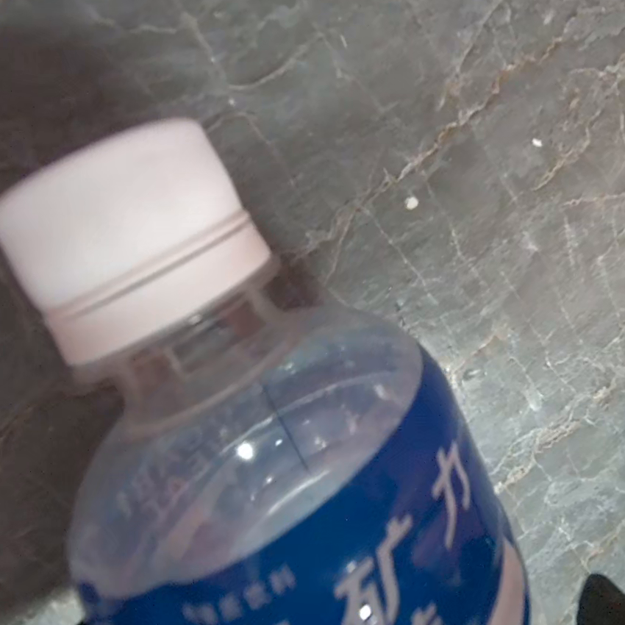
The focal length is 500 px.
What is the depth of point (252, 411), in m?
0.065
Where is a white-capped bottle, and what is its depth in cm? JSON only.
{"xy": [296, 563], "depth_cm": 5.4}
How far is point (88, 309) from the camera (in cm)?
6.0
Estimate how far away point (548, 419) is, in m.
0.147
